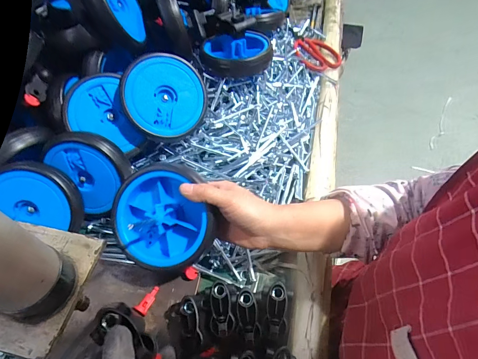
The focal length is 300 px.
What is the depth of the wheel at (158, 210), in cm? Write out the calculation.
Endpoints: (164, 162), (164, 270)
Physical span ~ 13.6 cm
Span in the image = 270 - 162 = 108 px
Depth = focal length * physical span / span in the image = 300 * 13.6 / 108 = 37.8 cm
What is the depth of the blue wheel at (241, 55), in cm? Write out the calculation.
Endpoints: (199, 58), (273, 49)
Physical span ~ 13.4 cm
Span in the image = sqrt((273 - 199)**2 + (58 - 49)**2) = 75 px
Depth = focal length * physical span / span in the image = 300 * 13.4 / 75 = 53.6 cm
